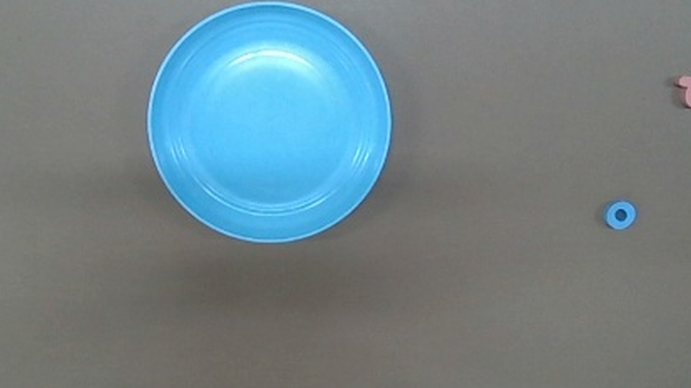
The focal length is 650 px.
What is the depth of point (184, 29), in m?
0.538
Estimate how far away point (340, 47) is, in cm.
52.8
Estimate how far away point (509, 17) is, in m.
0.535
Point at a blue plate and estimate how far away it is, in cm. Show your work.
Position in the image: (268, 111)
Endpoints: (149, 122), (390, 122)
Size in the image = 390 − 149 = 241 px
Real size ≈ 19.7 cm
Distance = focal length × real size / size in the image = 650 × 19.7 / 241 = 53.1 cm
